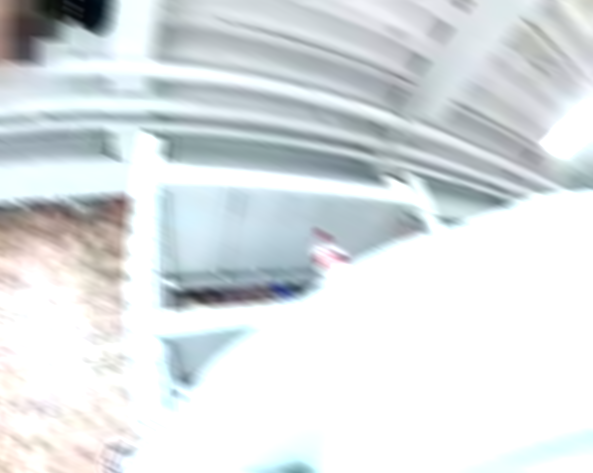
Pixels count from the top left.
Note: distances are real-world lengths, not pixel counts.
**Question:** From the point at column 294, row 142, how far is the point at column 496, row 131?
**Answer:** 6 ft

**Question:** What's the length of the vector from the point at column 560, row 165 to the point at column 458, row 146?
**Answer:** 5 ft

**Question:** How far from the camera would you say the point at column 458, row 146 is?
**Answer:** 7 ft

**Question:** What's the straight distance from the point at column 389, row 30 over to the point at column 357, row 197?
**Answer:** 4 ft

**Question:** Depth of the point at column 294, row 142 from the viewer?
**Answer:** 6 ft

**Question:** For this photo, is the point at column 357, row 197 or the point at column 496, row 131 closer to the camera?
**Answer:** the point at column 357, row 197

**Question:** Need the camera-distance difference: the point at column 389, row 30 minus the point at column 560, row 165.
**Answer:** -2 ft

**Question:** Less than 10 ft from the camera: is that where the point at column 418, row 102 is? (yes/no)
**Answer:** yes

